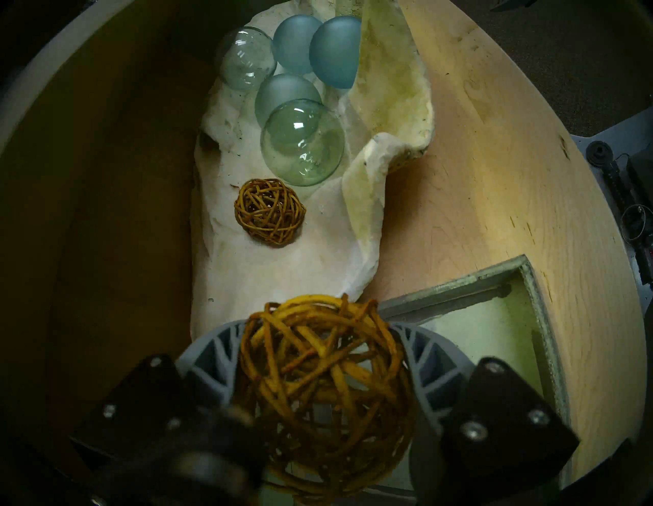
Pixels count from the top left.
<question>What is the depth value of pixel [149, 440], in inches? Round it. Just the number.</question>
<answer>2</answer>
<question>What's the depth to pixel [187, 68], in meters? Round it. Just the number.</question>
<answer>0.46</answer>
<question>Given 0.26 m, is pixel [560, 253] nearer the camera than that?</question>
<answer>Yes.</answer>
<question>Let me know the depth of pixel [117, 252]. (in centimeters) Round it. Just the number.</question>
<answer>30</answer>
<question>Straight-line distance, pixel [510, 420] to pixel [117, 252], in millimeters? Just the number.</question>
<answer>414</answer>
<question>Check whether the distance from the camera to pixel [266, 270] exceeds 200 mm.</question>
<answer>Yes.</answer>
